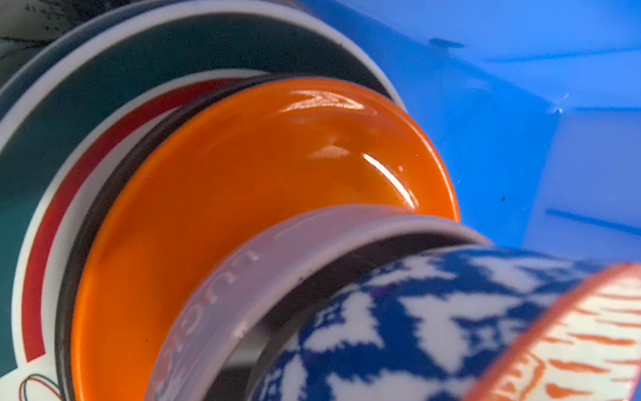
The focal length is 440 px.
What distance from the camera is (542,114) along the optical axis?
0.993 ft

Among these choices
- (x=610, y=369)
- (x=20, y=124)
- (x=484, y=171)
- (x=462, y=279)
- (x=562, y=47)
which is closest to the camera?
(x=462, y=279)

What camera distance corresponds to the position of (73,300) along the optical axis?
11.2 cm

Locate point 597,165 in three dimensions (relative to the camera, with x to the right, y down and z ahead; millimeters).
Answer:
(166, -18, 302)

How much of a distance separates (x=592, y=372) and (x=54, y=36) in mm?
172

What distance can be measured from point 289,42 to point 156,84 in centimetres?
4.6

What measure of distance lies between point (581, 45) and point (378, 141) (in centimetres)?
11.2

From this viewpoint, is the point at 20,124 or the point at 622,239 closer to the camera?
the point at 20,124

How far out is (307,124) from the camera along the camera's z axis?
14.0 centimetres

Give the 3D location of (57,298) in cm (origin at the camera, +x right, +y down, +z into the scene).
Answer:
(-7.3, 2.5, 11.3)

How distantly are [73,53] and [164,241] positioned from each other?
0.167 feet

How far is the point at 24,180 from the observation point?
0.343 feet

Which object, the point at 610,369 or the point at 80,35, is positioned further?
the point at 610,369

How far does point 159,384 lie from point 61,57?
80 mm

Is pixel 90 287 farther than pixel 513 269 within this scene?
Yes

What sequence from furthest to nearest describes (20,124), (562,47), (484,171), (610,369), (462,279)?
(484,171) > (562,47) > (610,369) > (20,124) > (462,279)

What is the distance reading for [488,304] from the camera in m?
0.07

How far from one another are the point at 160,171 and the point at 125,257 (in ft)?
0.08

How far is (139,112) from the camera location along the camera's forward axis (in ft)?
0.40

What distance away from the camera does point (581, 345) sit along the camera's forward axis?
12.9 cm

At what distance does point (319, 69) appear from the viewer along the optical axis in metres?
0.15

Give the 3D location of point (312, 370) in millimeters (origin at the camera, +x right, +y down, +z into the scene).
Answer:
(-2, 26, 72)

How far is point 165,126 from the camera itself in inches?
4.81
